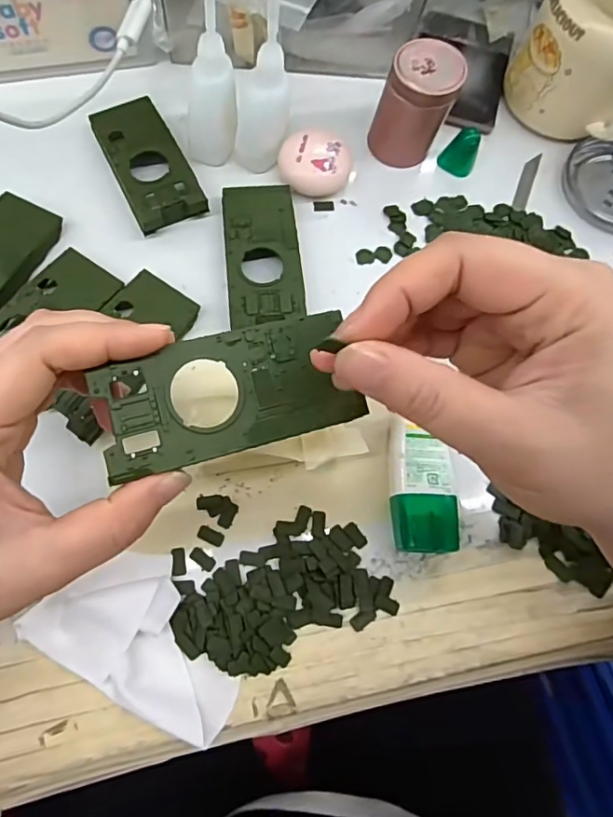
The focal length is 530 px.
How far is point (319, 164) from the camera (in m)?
0.345
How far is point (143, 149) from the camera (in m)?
0.349
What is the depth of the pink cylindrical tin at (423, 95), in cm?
34.9
